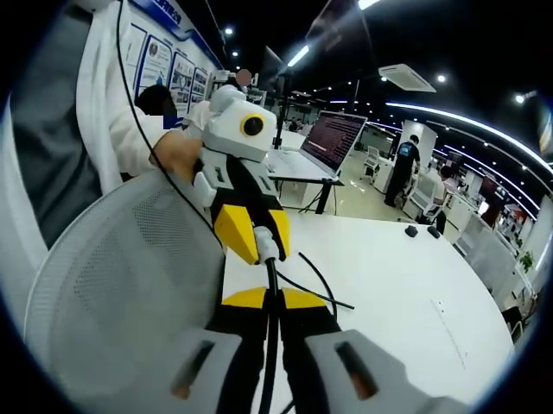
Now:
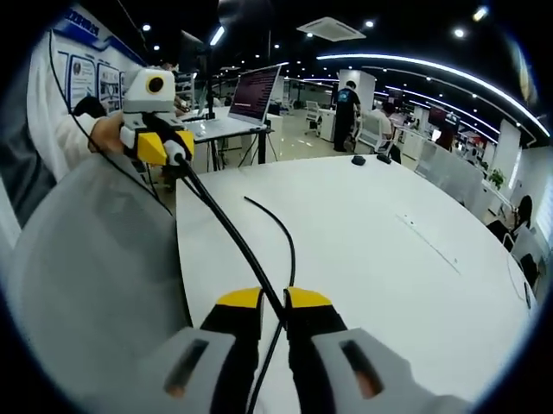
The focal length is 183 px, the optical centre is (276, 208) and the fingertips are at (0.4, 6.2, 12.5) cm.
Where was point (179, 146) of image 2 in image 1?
[272, 241]
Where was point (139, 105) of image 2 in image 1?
[226, 145]
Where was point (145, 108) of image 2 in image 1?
[233, 150]
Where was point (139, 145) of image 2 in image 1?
[219, 221]
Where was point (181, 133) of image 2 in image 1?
[275, 214]
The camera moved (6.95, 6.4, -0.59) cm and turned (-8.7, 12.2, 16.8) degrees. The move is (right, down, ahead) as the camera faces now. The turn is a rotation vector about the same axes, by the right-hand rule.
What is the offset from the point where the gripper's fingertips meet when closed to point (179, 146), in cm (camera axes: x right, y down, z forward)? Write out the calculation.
Match in image 1: (272, 241)
Lens distortion: too large to triangulate
Depth by eye: about 15.2 cm
Right of the camera: about -9.5 cm
Down from the camera: about -6.1 cm
From the fingertips = (right, down, depth) - fingertips = (-9.5, -6.1, 15.2) - (0.4, 6.2, 12.5) = (-9.9, -12.3, 2.7) cm
Is that point where the fingertips would close? no
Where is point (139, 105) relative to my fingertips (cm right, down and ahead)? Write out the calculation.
Match in image 1: (226, 145)
Lens distortion: too large to triangulate
Depth by eye: about 15.7 cm
Right of the camera: about -17.8 cm
Down from the camera: about -13.4 cm
From the fingertips = (right, down, depth) - fingertips = (-17.8, -13.4, 15.7) - (0.4, 6.2, 12.5) = (-18.2, -19.6, 3.2) cm
Is that point where the fingertips would close? no
